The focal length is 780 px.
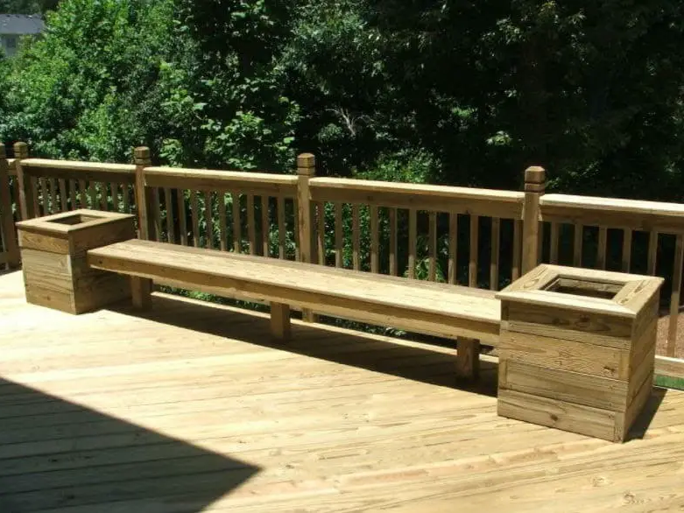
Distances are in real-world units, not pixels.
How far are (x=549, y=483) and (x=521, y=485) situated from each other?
0.11 meters

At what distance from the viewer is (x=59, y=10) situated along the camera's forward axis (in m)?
17.2

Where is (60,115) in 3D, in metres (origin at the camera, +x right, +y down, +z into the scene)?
(-4.66, -2.34, 12.93)

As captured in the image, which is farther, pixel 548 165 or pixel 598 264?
pixel 548 165

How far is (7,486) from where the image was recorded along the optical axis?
10.2 ft

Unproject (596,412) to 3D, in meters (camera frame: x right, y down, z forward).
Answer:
(1.10, 0.68, 3.38)

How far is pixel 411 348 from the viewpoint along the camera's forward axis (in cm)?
464

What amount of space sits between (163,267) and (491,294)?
2.04m

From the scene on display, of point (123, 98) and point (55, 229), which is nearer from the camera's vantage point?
point (55, 229)

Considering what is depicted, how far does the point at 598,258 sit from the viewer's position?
3.95 meters

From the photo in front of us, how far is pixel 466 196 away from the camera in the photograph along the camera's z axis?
13.9 ft

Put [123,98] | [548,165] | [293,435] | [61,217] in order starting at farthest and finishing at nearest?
[123,98], [548,165], [61,217], [293,435]

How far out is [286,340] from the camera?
15.8ft

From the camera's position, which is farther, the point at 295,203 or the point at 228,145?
the point at 228,145

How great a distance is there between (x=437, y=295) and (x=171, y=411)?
1.46m

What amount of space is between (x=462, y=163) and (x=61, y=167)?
5.69 m

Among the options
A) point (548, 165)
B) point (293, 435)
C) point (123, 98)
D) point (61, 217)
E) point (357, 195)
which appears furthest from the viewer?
point (123, 98)

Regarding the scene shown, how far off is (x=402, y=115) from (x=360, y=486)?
8583mm

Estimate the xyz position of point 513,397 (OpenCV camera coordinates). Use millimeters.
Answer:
(790, 651, 3594)

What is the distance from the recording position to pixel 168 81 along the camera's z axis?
449 inches

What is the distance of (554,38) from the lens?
858 cm

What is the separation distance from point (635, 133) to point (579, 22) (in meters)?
3.14

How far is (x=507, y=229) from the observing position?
1034cm
